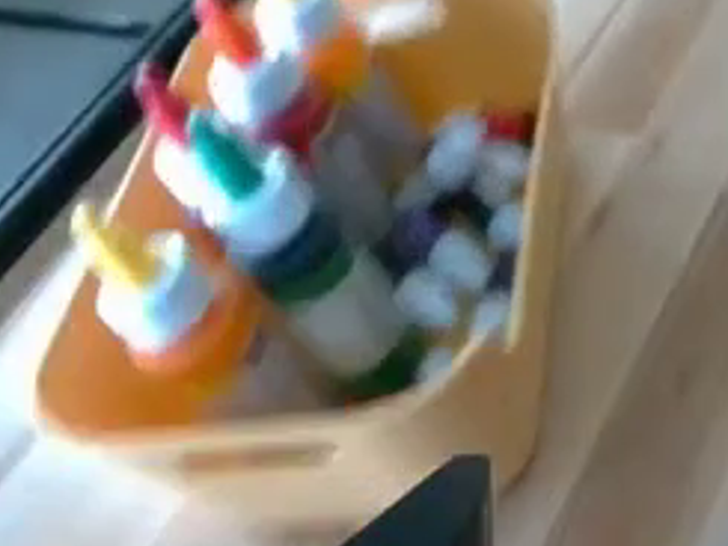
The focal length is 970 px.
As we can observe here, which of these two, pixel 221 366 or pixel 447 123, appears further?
pixel 447 123

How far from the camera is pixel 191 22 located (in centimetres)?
57.3

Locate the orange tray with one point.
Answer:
(340, 396)

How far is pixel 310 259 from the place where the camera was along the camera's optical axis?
29.3 centimetres

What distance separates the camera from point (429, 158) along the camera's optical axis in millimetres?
373

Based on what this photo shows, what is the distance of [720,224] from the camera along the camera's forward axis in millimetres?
334

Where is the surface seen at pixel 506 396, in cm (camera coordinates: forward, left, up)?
(26.8, -4.0, -3.5)

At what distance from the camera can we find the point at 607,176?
374 mm

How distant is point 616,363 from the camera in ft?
1.033

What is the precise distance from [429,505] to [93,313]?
247 millimetres

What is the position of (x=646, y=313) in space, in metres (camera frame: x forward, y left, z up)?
(0.323, -0.097, -0.014)

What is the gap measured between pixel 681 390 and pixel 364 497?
0.348 ft

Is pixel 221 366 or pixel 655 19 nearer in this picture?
pixel 221 366

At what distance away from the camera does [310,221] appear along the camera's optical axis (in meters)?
0.290

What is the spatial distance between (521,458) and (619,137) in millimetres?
154

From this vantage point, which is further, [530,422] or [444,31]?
[444,31]

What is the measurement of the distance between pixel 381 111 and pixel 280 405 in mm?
124

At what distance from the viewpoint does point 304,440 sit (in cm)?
25.4
